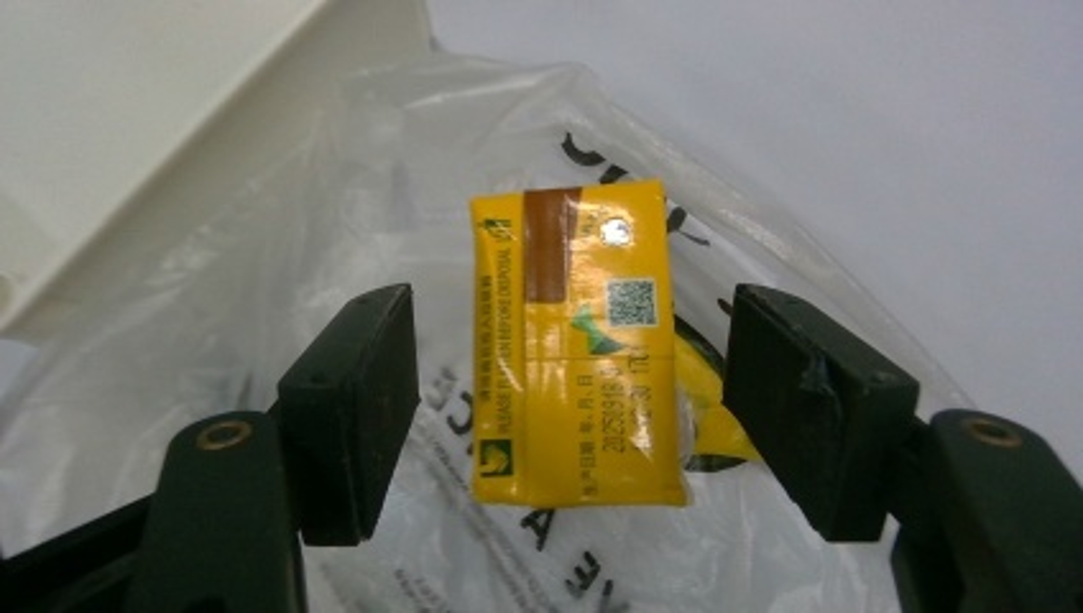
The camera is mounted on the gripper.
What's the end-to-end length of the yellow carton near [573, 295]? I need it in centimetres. 6.1cm or so.
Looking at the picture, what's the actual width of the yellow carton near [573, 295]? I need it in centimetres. Probably around 3.8cm.
